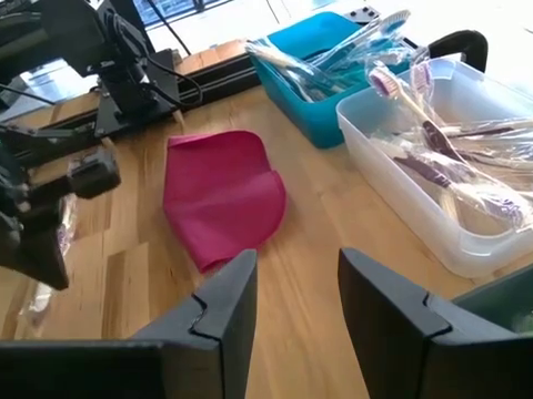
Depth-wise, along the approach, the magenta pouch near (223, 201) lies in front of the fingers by 22.7cm.
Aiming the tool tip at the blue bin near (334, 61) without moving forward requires 6.3cm to the right and 5.9cm up.
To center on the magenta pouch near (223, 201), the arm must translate left.
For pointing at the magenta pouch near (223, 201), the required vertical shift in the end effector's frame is down.
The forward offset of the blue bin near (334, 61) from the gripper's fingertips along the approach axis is 34.7cm.
